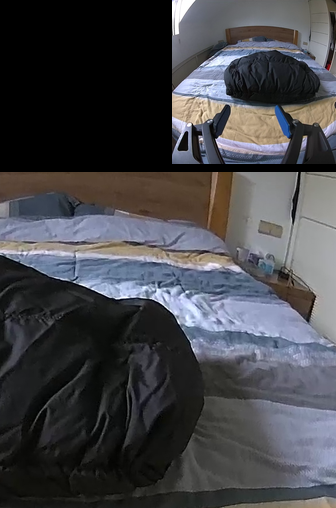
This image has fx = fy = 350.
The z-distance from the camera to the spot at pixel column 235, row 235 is 2.18 m.
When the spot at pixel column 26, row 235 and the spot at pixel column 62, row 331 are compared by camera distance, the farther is the spot at pixel column 26, row 235.
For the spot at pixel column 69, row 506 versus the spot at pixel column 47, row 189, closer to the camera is the spot at pixel column 69, row 506.
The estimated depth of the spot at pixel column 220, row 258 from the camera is 1.57 m.
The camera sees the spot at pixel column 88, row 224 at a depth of 1.58 m.
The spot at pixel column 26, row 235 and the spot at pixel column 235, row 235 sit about 1.27 m from each other.
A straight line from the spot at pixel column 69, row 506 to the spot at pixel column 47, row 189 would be 1.83 m long.
